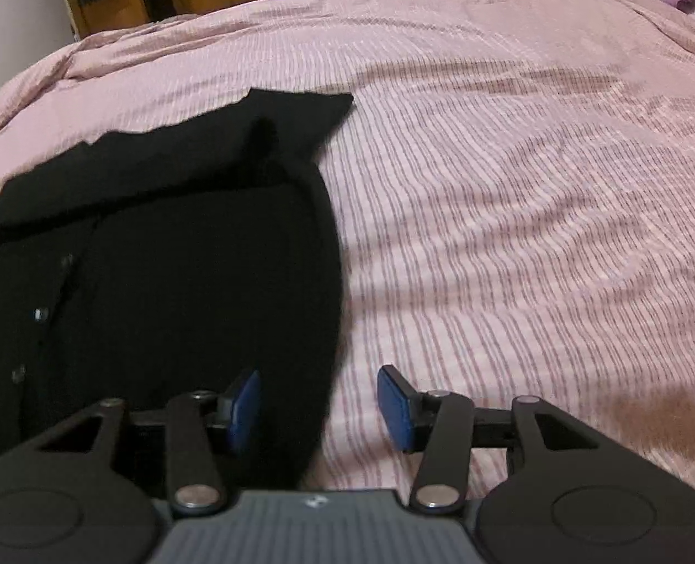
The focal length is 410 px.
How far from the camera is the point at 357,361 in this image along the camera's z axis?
7.54 inches

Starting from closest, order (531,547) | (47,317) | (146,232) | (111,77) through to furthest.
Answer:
(531,547), (47,317), (146,232), (111,77)

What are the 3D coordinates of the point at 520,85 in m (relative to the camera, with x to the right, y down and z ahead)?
(0.200, -0.223, 0.404)

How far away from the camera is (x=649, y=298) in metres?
0.191

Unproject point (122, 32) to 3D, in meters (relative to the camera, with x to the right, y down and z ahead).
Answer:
(-0.710, -0.818, 1.007)

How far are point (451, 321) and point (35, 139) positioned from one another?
2.684 feet

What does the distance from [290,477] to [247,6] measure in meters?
1.267

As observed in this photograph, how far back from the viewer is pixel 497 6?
2.676ft

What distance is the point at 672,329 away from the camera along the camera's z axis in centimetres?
17.2

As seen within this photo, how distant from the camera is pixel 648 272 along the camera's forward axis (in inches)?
8.04

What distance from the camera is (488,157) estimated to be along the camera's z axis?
0.303 m

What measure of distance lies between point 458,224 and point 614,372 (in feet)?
0.441

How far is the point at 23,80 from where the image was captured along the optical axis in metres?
0.908

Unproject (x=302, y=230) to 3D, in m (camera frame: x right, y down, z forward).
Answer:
(-0.028, -0.033, 0.256)

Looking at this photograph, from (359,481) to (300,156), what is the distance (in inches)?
9.86

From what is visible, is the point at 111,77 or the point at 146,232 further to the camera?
the point at 111,77

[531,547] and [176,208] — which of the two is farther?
[176,208]

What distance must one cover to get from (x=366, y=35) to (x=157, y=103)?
0.372m

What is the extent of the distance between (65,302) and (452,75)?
0.457 meters

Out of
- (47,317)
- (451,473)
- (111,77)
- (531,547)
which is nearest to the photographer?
(531,547)

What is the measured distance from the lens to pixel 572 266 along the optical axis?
22.2 cm

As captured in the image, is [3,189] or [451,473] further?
[3,189]

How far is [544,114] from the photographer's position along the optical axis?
0.355 metres
